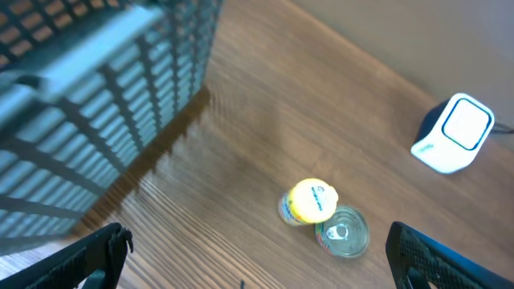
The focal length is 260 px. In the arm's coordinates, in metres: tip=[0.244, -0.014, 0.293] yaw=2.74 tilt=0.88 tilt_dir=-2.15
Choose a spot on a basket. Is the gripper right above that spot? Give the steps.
Basket: at (104, 59)
Spot straight below the gripper: (208, 250)
Gap right in the picture: about -0.082 m
Gap up in the picture: about 0.096 m
Picture right, in the arm's axes = (cos(yaw), sin(yaw)) = (cos(2.74), sin(2.74)) = (-0.920, 0.391)
Picture up, in the arm's axes = (-sin(yaw), cos(yaw)) = (-0.391, -0.920)
Move = gap right * picture right + gap up * picture up = -0.082 * (-0.920, 0.391) + 0.096 * (-0.391, -0.920) = (0.038, -0.120) m
New position = tip + move = (0.244, -0.014) + (0.038, -0.120) = (0.282, -0.134) m
Distance to move = sqrt(0.038^2 + (-0.120)^2) = 0.126 m
Lined up (within 0.02 m)? 0.126 >= 0.02, so no
